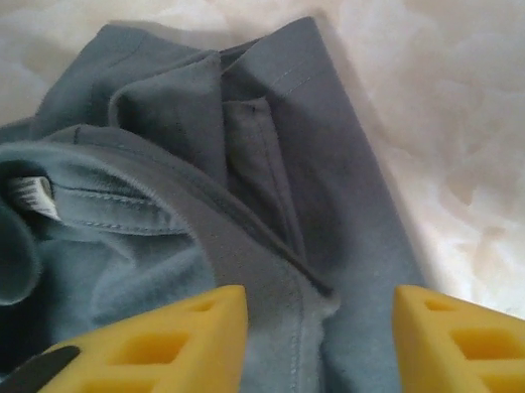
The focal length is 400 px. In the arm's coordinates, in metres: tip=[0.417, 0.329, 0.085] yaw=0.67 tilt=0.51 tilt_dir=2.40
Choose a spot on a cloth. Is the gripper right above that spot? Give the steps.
Cloth: pixel (213, 153)
Where the gripper would land: (332, 254)
Gap right in the image ≈ -0.041 m
Gap up in the image ≈ 0.038 m
Image right, in the arm's axes = (cos(yaw), sin(yaw)) = (cos(0.67), sin(0.67)) = (0.784, 0.621)
Image up, in the arm's axes = (-sin(yaw), cos(yaw)) = (-0.621, 0.784)
Move = gap right × image right + gap up × image up = -0.041 × (0.784, 0.621) + 0.038 × (-0.621, 0.784) = (-0.056, 0.004) m
Target = tip + move = (0.417, 0.329) + (-0.056, 0.004) = (0.361, 0.333) m
Length of the move = √((-0.056)² + 0.004²) = 0.056 m
Lined up (within 0.02 m)? 0.056 ≥ 0.02, so no
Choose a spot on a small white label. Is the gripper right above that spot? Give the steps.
Small white label: pixel (31, 193)
Where the gripper would land: (332, 254)
Gap right in the image ≈ -0.094 m
Gap up in the image ≈ 0.025 m
Image right, in the arm's axes = (cos(yaw), sin(yaw)) = (cos(0.67), sin(0.67)) = (0.784, 0.621)
Image up, in the arm's axes = (-sin(yaw), cos(yaw)) = (-0.621, 0.784)
Move = gap right × image right + gap up × image up = -0.094 × (0.784, 0.621) + 0.025 × (-0.621, 0.784) = (-0.089, -0.039) m
Target = tip + move = (0.417, 0.329) + (-0.089, -0.039) = (0.328, 0.290) m
Length of the move = √((-0.089)² + (-0.039)²) = 0.097 m
Lined up (within 0.02 m)? 0.097 ≥ 0.02, so no
